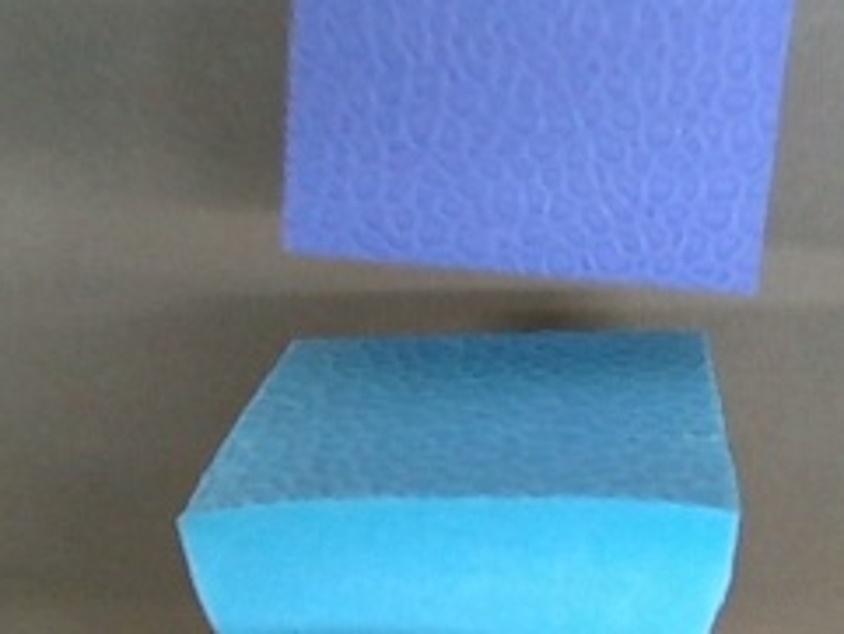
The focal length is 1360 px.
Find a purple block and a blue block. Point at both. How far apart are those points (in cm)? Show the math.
Purple block: pixel (548, 33), depth ≈ 15.8 cm
Blue block: pixel (467, 516), depth ≈ 14.7 cm
Offset in the image plane ≈ 5.5 cm
Depth offset = 15.8 − 14.7 = 1.1 cm
Straight-line distance = √(offset in the image plane² + depth offset²) = √(5.5² + 1.1²) = 5.6 cm
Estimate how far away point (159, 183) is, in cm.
22.3
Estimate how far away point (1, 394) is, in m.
0.232
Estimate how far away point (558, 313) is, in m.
0.227
